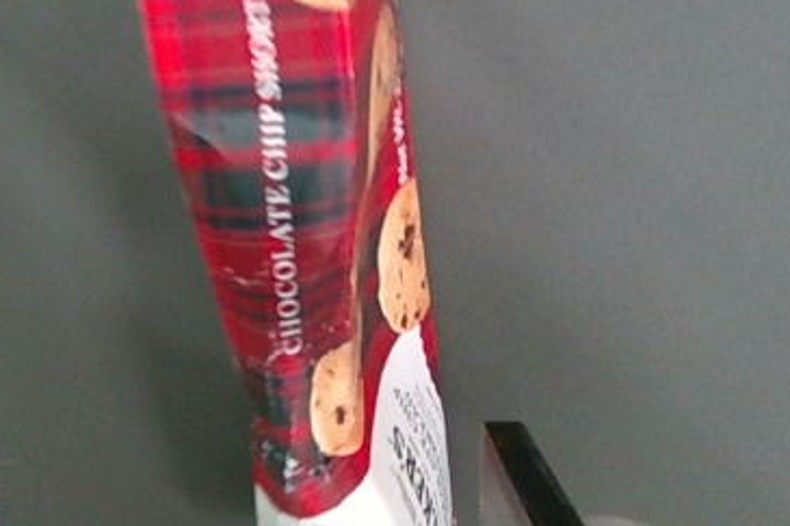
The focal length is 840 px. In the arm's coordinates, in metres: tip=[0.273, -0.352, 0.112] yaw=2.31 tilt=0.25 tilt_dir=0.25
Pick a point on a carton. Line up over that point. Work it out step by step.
Carton: at (291, 161)
Where the gripper would land: (239, 390)
Gap right in the picture ≈ 0.011 m
Gap up in the picture ≈ 0.052 m
Picture right, in the arm's axes = (cos(yaw), sin(yaw)) = (cos(2.31), sin(2.31)) = (-0.674, 0.739)
Picture up, in the arm's axes = (-sin(yaw), cos(yaw)) = (-0.739, -0.674)
Move = gap right × picture right + gap up × picture up = 0.011 × (-0.674, 0.739) + 0.052 × (-0.739, -0.674) = (-0.046, -0.027) m
New position = tip + move = (0.273, -0.352) + (-0.046, -0.027) = (0.227, -0.379) m
Distance to move = √((-0.046)² + (-0.027)²) = 0.053 m
Lined up before the move (within 0.02 m)? 0.053 ≥ 0.02, so no
